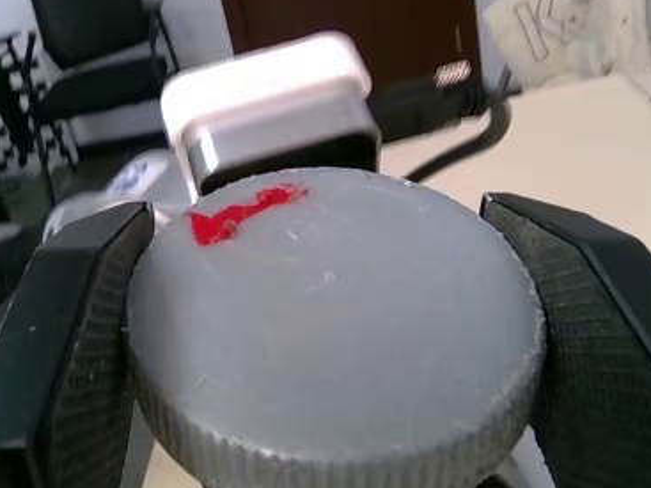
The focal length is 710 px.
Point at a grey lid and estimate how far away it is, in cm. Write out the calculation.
Pixel: (337, 355)
Edge pixels: (130, 311), (535, 379)
Span in pixels = √((535 - 130)² + (379 - 311)²) = 411 px
Real span ≈ 4.6 cm
Depth = focal length · real span / span in pixels = 710 · 4.6 / 411 = 7.9 cm
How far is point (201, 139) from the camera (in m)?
0.16
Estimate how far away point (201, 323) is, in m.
0.08
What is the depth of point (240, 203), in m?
0.10
